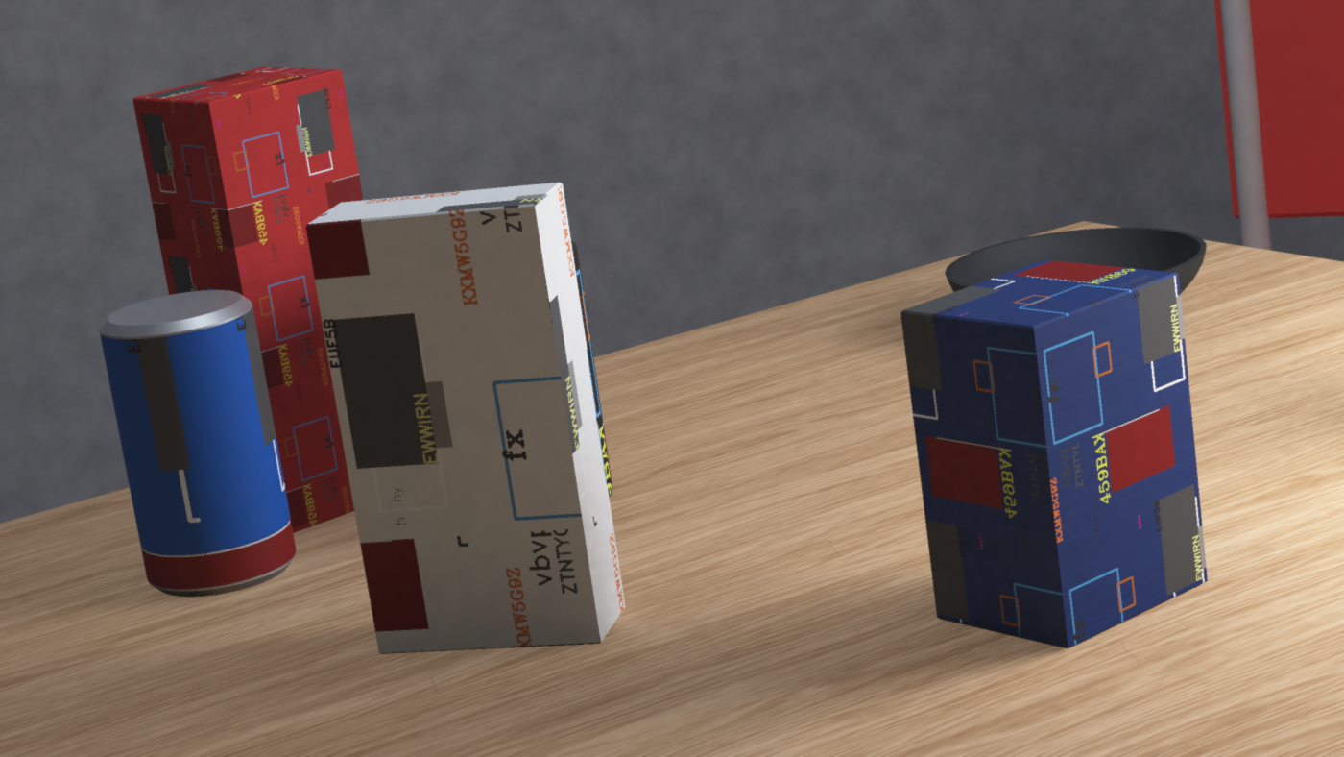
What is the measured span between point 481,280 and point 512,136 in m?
3.336

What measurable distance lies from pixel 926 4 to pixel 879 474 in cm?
337.4

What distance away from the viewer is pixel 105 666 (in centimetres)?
116.5

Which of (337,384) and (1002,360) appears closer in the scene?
(1002,360)

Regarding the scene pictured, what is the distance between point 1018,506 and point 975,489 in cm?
2.1

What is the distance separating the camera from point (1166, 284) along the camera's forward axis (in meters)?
1.049

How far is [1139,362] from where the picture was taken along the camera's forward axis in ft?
3.423

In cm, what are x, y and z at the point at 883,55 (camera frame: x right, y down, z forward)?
(33.8, -51.5, 456.7)

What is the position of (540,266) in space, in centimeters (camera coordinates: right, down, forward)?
(-4.9, -4.2, 107.2)

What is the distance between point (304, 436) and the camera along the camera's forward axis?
1309mm

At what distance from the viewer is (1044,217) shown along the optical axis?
4.715 meters

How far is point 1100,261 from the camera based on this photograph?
60.51 inches

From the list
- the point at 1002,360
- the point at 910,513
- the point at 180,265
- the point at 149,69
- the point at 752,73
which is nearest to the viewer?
the point at 1002,360

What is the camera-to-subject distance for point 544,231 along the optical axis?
107.5 centimetres

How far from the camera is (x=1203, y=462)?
122.8 cm

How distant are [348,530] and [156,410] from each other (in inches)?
5.02

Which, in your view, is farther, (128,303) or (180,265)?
(128,303)

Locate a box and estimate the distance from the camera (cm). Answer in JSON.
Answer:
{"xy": [468, 419], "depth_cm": 109.5}
